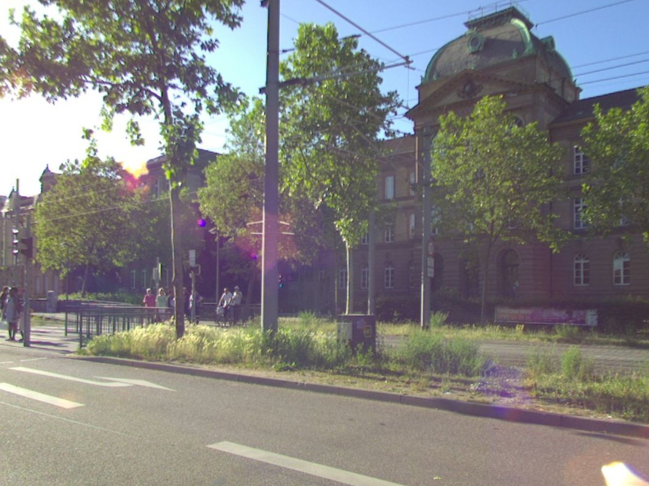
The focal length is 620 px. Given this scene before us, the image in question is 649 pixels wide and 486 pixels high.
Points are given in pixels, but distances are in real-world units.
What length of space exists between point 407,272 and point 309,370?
53.6 m

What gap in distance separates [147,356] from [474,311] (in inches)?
902

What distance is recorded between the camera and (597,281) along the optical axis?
2017 inches

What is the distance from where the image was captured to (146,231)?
50.8 meters

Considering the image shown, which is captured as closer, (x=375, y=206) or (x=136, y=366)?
(x=136, y=366)

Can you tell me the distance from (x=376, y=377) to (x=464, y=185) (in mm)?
22810

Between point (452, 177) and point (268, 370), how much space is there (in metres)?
22.1

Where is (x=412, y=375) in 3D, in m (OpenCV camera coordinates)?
(1.38, 2.02, 9.58)

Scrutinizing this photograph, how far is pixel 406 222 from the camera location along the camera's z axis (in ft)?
209

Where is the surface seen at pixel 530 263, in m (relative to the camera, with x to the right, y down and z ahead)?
(16.83, 1.65, 51.07)

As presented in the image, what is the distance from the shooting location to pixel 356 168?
2475 cm

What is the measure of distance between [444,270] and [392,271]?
954 centimetres

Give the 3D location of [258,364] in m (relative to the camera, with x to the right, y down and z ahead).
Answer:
(-1.19, 2.13, 10.91)

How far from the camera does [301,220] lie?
37491mm

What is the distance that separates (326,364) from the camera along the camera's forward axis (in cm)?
1095

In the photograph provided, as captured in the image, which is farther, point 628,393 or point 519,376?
point 519,376

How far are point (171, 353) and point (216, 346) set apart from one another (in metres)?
1.03

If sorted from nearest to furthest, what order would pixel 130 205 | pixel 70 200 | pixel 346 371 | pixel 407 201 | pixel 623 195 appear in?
pixel 346 371 → pixel 623 195 → pixel 130 205 → pixel 70 200 → pixel 407 201

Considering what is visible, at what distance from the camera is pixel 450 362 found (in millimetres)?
10319

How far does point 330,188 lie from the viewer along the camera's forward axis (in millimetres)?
23958

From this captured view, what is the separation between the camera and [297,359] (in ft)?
35.9

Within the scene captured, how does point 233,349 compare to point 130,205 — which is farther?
point 130,205

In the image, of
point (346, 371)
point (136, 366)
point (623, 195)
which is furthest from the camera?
point (623, 195)
